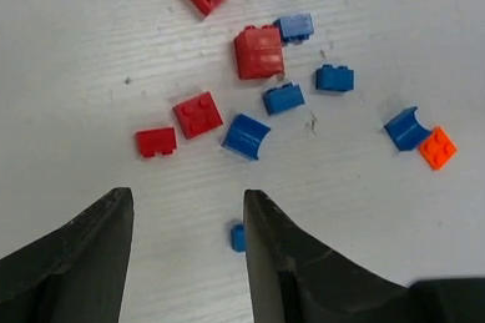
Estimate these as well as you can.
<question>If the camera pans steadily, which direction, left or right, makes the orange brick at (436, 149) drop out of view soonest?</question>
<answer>left</answer>
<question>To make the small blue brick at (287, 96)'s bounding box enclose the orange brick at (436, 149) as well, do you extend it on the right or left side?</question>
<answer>right</answer>
